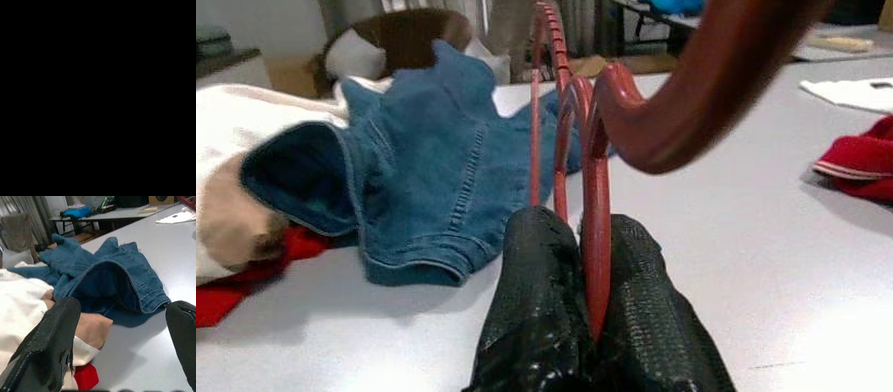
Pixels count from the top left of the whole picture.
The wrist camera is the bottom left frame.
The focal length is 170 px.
Operator: I'd like the distance from the camera to the spot at pixel 169,275.
A: 35.1 centimeters B: 85.8 centimeters C: 54.9 centimeters
Robot: A
Operator: So how far away from us is the jacket at 120,277 in this picture?
A: 11.3 centimeters B: 47.8 centimeters C: 5.5 centimeters D: 23.3 centimeters
Robot: D
Operator: Compute the depth of the spot at pixel 117,316 in camera coordinates.
A: 40.5 centimeters B: 27.3 centimeters
Robot: B
Operator: Give the depth of the spot at pixel 79,274 relative to the camera.
A: 13.5 centimeters B: 28.4 centimeters C: 59.4 centimeters
Robot: B
Operator: Is the spot at pixel 31,297 nearer the camera than the spot at pixel 71,278, or is it the reverse?
A: the spot at pixel 31,297 B: the spot at pixel 71,278
Robot: A
